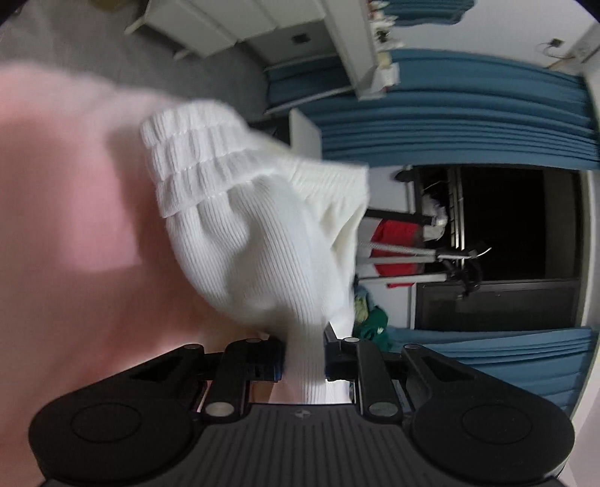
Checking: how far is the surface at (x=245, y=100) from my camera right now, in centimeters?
Somewhere near 156.6 centimeters.
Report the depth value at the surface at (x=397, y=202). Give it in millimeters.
It's about 1852 millimeters away.
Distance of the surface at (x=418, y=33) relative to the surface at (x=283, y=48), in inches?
The distance is about 35.8 inches.
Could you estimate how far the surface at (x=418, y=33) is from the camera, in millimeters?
Approximately 1266 millimeters.
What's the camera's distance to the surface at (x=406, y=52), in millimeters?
1491 millimeters from the camera.
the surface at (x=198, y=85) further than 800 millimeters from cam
yes
